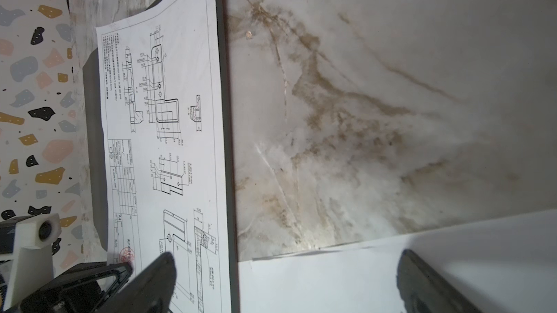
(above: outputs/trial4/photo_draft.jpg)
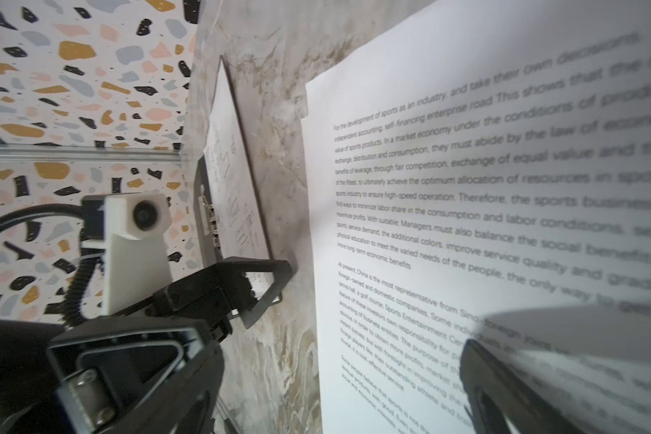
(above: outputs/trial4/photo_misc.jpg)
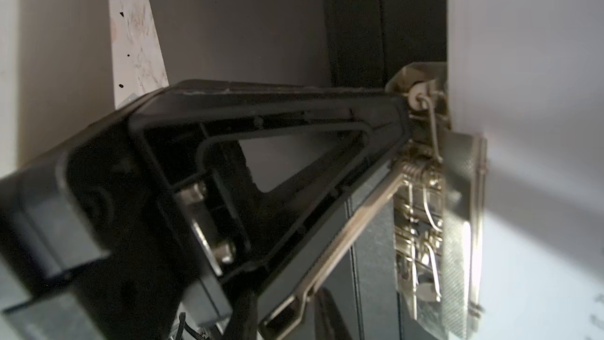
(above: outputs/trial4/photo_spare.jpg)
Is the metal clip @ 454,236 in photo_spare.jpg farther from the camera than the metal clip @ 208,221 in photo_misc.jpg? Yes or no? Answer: No
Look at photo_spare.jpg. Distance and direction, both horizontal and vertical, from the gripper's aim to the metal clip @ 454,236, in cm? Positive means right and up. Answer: [+5.6, +1.1]
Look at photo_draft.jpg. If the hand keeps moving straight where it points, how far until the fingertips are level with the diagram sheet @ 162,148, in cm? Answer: 14.2
